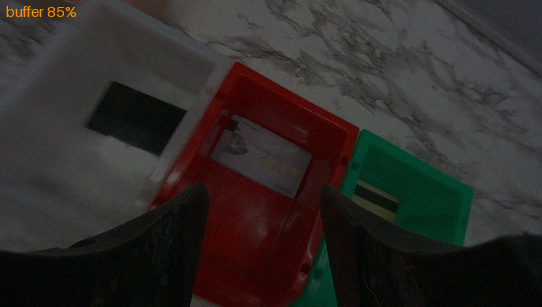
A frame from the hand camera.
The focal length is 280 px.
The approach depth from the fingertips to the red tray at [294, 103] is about 10 cm.
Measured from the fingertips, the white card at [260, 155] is 14 cm away.
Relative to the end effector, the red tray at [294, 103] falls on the right.
